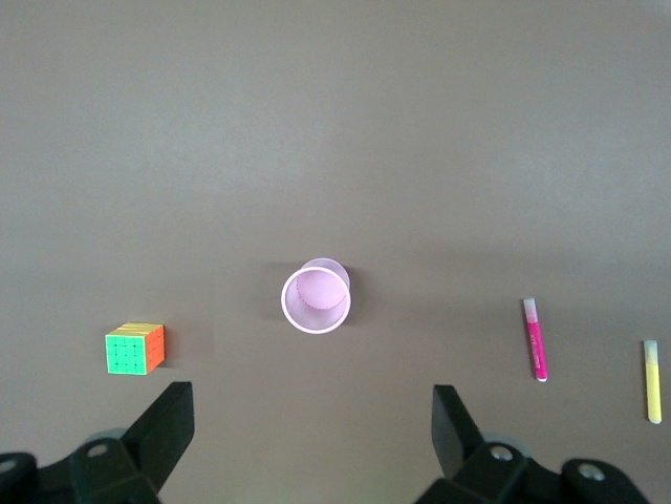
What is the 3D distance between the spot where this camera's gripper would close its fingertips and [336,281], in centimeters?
42.4

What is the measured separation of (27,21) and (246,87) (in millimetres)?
338

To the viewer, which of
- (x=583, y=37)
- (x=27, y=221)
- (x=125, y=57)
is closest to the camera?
(x=583, y=37)

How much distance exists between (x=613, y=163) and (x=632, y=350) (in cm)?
28.1

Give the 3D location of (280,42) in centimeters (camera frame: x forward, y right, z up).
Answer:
(57.7, -8.3, 30.5)

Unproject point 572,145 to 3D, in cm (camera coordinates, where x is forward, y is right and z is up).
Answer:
(57.1, 33.2, 15.7)

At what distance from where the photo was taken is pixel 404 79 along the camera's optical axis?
57.3cm

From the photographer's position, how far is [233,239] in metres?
0.62

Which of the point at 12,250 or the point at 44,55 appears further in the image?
the point at 12,250

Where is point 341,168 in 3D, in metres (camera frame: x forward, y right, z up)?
(0.595, 0.004, 0.129)

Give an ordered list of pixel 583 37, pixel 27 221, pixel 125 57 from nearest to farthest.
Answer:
pixel 583 37 < pixel 125 57 < pixel 27 221

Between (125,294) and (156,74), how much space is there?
339mm

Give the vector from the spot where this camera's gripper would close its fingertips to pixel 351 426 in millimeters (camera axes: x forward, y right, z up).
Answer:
(483, 31, -210)

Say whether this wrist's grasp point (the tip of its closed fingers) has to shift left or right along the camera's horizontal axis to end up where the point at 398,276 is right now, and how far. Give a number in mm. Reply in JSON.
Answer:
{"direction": "right", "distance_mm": 101}

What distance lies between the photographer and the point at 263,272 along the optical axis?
2.043 feet

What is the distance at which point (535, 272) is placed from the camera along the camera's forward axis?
1.971ft

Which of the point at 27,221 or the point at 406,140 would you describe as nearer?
the point at 406,140

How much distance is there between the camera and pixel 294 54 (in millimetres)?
578

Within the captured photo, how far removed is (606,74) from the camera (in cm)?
55.5

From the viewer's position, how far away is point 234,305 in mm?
632

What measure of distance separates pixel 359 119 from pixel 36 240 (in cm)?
54.0

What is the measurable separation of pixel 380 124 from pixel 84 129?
0.45 m

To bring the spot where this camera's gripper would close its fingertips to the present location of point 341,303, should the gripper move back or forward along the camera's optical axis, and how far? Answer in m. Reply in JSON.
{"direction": "forward", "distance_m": 0.406}

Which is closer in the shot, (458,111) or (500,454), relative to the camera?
(500,454)

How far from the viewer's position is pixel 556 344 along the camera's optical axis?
61.3 cm

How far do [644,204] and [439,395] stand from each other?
60.2cm

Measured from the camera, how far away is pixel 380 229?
1.979 feet
